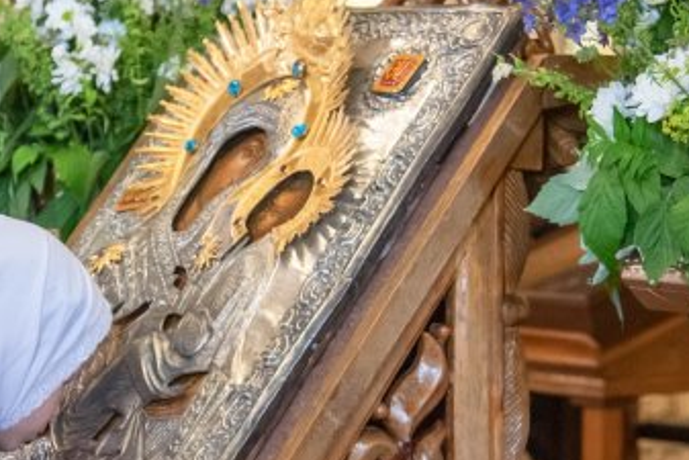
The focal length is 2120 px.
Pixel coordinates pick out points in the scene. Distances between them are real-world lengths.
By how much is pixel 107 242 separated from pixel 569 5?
80 cm

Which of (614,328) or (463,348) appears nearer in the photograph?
(463,348)

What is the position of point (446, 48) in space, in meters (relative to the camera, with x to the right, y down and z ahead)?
(0.12, -0.22, 2.60)

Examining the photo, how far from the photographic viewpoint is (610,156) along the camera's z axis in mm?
2234

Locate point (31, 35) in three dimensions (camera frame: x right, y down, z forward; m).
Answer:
(-0.44, -0.27, 2.99)

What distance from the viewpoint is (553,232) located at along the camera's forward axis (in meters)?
3.62

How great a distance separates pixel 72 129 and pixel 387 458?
0.88 metres

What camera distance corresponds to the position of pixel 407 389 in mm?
2445

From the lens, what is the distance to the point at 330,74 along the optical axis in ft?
8.60

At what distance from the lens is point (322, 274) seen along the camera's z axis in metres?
2.42

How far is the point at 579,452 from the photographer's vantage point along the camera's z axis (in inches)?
165

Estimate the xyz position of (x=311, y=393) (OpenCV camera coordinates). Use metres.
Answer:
(-0.04, 0.18, 2.32)

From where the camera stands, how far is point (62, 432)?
8.30ft

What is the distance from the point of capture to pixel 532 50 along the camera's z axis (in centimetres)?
262

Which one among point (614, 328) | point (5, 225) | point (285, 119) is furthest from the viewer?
point (614, 328)

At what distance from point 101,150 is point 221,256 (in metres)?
0.57

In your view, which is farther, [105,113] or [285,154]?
[105,113]

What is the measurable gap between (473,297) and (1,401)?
0.59 meters

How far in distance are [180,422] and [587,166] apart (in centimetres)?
53

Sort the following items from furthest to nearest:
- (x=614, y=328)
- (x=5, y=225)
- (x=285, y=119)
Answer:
1. (x=614, y=328)
2. (x=285, y=119)
3. (x=5, y=225)

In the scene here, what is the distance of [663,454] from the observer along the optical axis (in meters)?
6.96

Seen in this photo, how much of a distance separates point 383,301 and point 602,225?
0.28m

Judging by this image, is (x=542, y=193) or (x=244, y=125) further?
(x=244, y=125)
